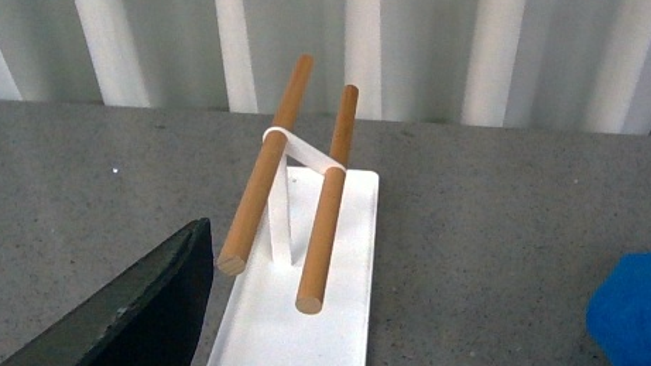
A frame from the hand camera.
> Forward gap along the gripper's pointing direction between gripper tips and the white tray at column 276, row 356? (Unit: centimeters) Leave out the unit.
18.9
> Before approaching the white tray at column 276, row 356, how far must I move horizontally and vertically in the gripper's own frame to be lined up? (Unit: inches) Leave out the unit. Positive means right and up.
[-3.5, -10.8]
